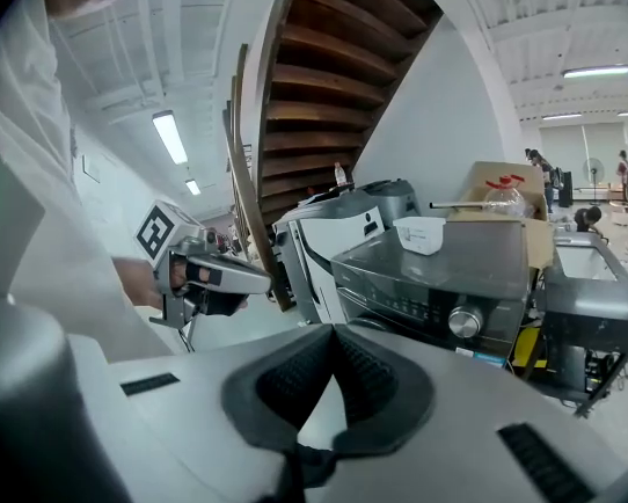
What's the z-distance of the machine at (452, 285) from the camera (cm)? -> 28.0 cm
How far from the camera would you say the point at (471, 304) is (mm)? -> 242 mm
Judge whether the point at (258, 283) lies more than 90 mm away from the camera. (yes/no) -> yes
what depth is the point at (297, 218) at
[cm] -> 101.4 cm
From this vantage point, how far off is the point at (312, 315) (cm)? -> 125.0 cm
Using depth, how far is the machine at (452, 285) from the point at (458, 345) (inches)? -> 5.7 in
